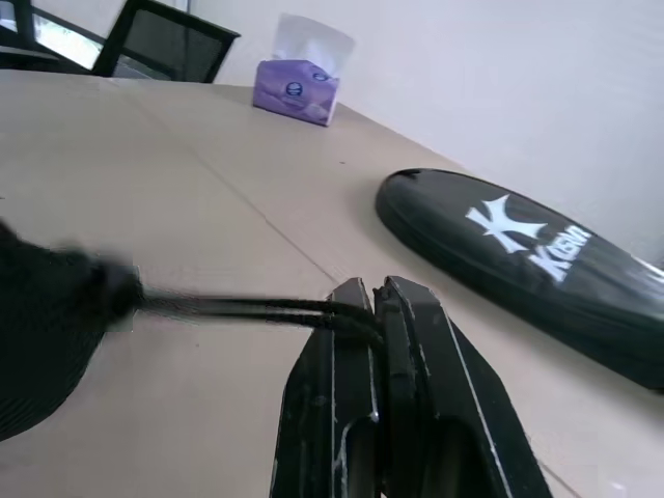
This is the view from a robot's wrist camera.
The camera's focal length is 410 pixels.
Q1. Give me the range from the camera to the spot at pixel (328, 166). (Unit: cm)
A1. 46.5

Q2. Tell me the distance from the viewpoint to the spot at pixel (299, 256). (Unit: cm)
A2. 30.5

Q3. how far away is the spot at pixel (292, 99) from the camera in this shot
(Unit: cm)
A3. 56.7

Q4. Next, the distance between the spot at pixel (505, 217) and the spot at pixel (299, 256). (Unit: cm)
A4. 20.7

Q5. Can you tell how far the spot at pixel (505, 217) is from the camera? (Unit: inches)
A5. 15.1

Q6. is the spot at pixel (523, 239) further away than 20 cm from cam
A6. yes

